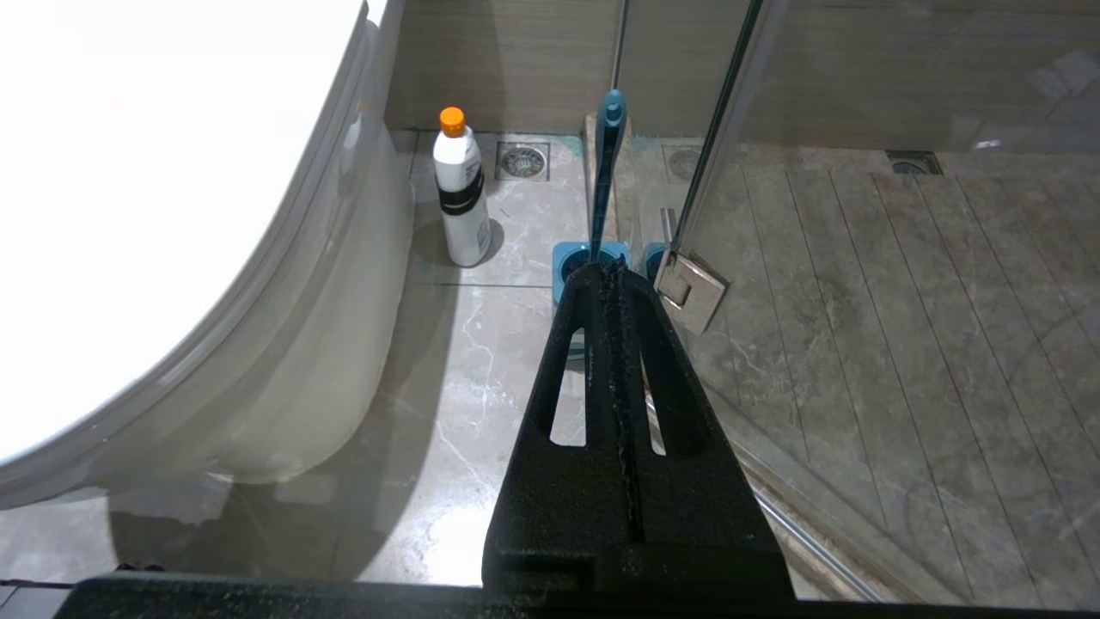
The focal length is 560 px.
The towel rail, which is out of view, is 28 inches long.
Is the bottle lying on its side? No, it's upright.
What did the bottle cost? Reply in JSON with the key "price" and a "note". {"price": null, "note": "The photo doesn't show what the bottle cost."}
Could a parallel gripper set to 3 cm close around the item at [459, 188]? nope
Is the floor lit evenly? No, there are shadows on the floor and a bright glare spot near the gripper.
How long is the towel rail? The towel rail is 28 inches long.
